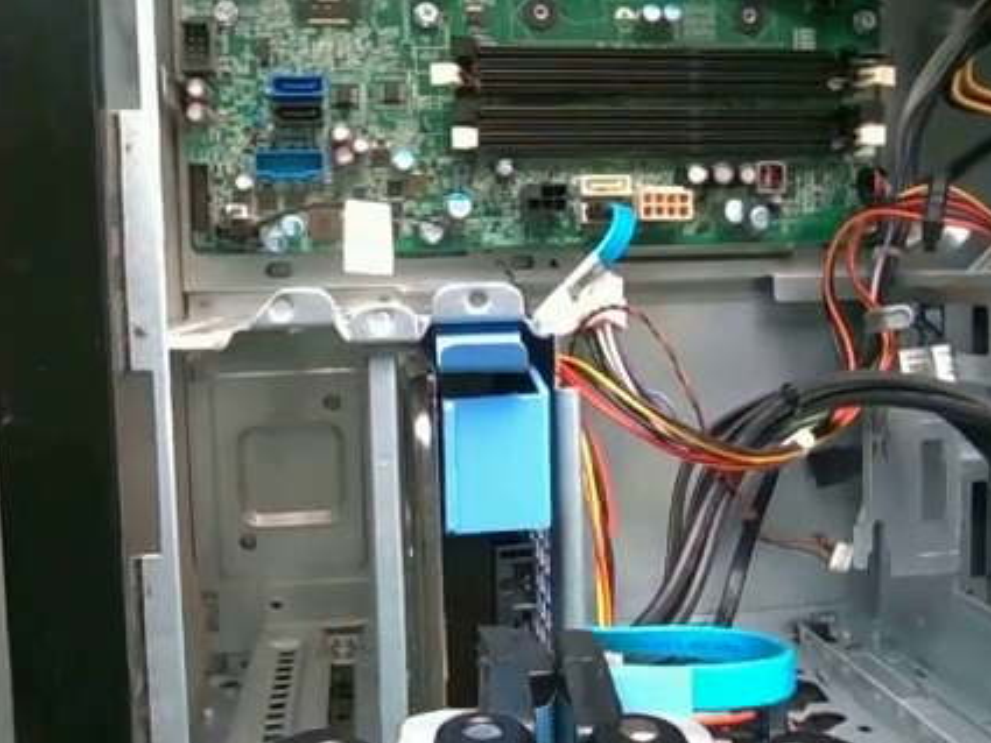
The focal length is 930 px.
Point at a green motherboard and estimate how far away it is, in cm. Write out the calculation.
Pixel: (458, 10)
Opposite edges: (180, 5), (877, 5)
Apparent size = 877 - 180 = 697 px
Actual size ~ 24.8 cm
Depth = focal length * actual size / apparent size = 930 * 24.8 / 697 = 33.1 cm
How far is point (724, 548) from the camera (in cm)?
35.2
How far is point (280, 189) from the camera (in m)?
0.312
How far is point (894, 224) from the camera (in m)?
0.329
